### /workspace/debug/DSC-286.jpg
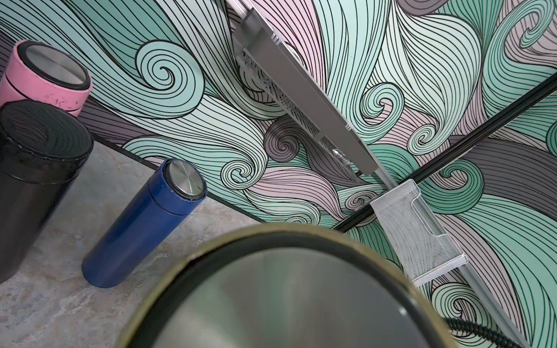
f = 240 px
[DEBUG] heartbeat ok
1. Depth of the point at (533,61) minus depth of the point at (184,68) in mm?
144 mm.
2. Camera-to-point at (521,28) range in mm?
601 mm.
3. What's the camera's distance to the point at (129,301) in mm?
390 mm.
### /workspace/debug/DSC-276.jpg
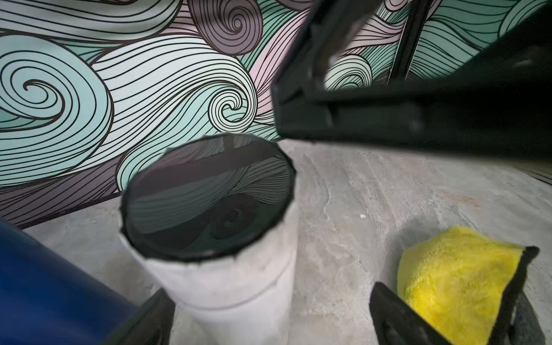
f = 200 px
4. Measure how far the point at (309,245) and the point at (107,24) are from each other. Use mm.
430 mm.
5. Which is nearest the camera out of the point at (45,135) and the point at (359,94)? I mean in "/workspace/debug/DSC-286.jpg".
The point at (45,135).
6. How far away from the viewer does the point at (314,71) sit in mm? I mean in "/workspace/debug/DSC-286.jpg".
572 mm.
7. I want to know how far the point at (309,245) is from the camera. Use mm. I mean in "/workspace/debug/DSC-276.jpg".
298 mm.
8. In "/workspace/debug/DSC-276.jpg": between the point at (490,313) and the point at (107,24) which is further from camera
The point at (107,24).
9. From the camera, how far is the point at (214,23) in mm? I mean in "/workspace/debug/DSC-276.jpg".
349 mm.
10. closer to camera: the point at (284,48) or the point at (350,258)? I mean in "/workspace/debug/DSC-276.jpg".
The point at (350,258).
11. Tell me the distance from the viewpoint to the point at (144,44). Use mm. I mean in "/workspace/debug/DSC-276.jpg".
324 mm.
